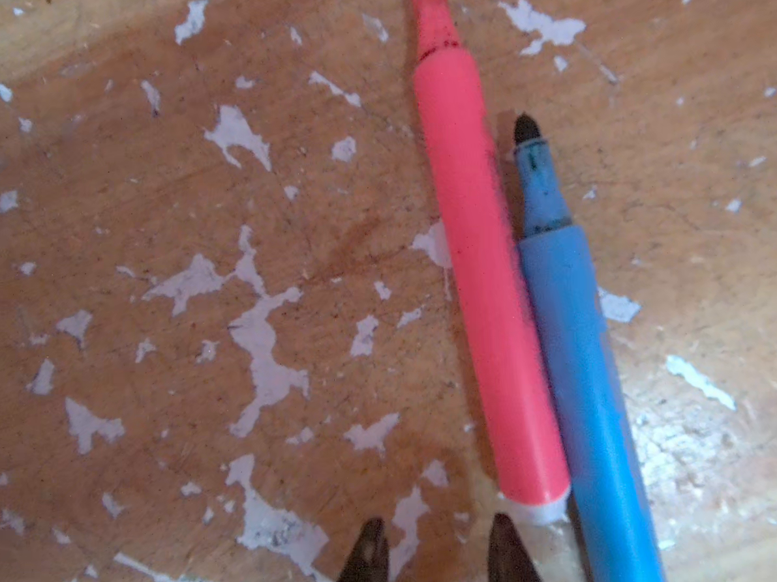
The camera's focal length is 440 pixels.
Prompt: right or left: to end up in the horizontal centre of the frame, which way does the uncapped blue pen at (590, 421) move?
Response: left

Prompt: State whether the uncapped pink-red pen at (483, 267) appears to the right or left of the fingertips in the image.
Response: right

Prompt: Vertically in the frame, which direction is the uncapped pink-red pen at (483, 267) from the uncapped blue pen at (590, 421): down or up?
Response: up

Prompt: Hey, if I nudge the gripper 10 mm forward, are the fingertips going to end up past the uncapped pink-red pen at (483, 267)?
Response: Nope

